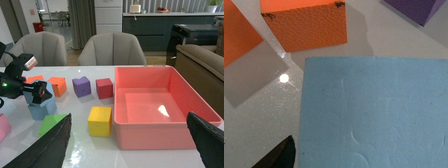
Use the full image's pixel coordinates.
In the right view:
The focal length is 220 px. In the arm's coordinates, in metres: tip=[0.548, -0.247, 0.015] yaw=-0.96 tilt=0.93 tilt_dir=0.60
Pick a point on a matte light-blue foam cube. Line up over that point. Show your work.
Matte light-blue foam cube: pixel (391, 139)
Where the gripper would land: (377, 134)
Gap right in the picture ≈ 0.000 m
Gap up in the picture ≈ -0.009 m
Picture right, in the arm's axes = (cos(yaw), sin(yaw)) = (cos(-0.96), sin(-0.96)) = (0.574, -0.819)
Picture up, in the arm's axes = (-sin(yaw), cos(yaw)) = (0.819, 0.574)
Move = gap right · picture right + gap up · picture up = 0.000 · (0.574, -0.819) + (-0.009) · (0.819, 0.574) = (-0.007, -0.005) m
New position = tip + move = (0.548, -0.247) + (-0.007, -0.005) = (0.541, -0.252) m
Distance to move = √((-0.007)² + (-0.005)²) = 0.009 m
Already lined up (within 0.02 m)? 0.009 < 0.02, so yes
